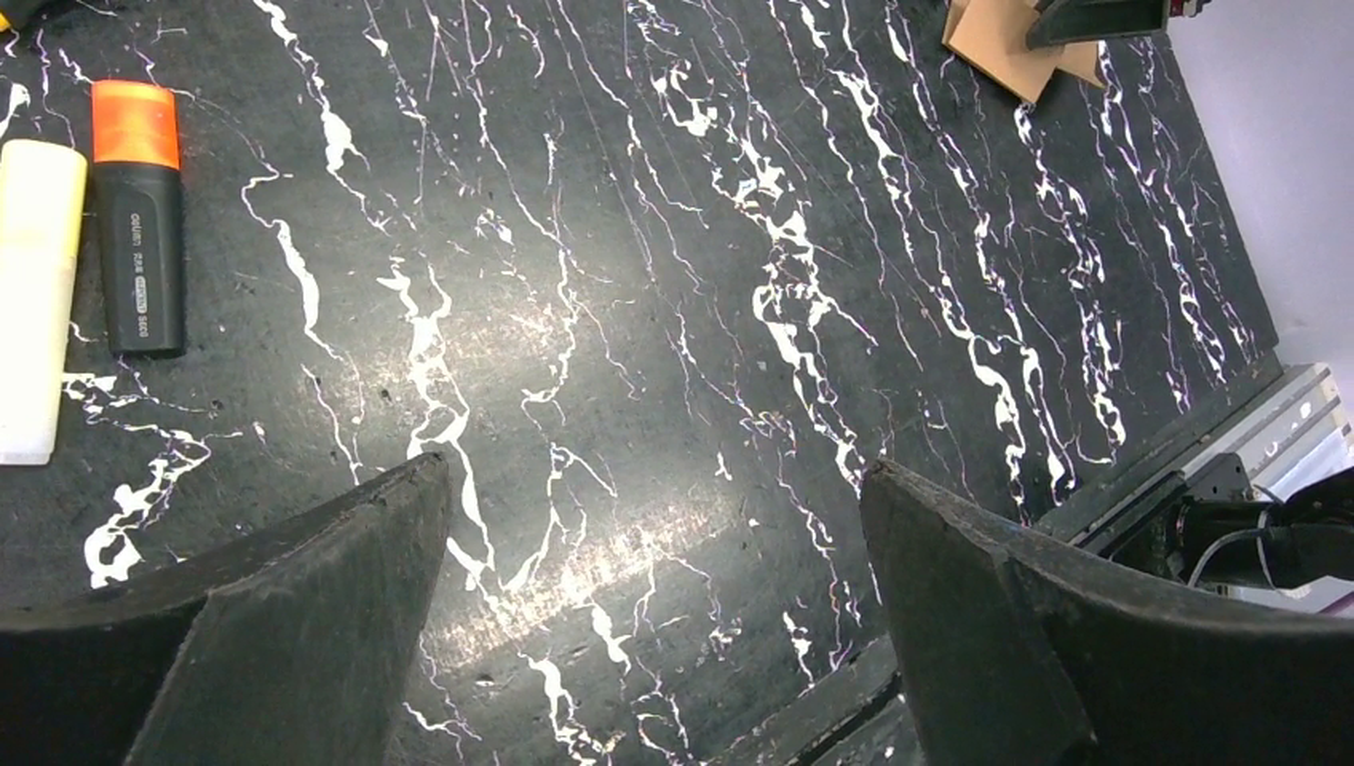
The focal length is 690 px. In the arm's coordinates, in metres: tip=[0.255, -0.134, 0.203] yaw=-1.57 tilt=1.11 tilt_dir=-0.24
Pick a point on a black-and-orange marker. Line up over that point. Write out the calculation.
Black-and-orange marker: pixel (138, 187)
Going straight down, the gripper lands at: (480, 494)
Gap right in the image ≈ -0.140 m
Gap up in the image ≈ 0.114 m
Image right, in the arm's axes = (cos(yaw), sin(yaw)) = (cos(-1.57), sin(-1.57)) = (0.001, -1.000)
Image up, in the arm's axes = (-sin(yaw), cos(yaw)) = (1.000, 0.001)
Move = gap right · image right + gap up · image up = -0.140 · (0.001, -1.000) + 0.114 · (1.000, 0.001) = (0.114, 0.140) m
Goal = tip + move = (0.255, -0.134) + (0.114, 0.140) = (0.369, 0.006) m
Distance to move = √(0.114² + 0.140²) = 0.181 m
Lined up to begin with (within 0.02 m)? 0.181 ≥ 0.02, so no
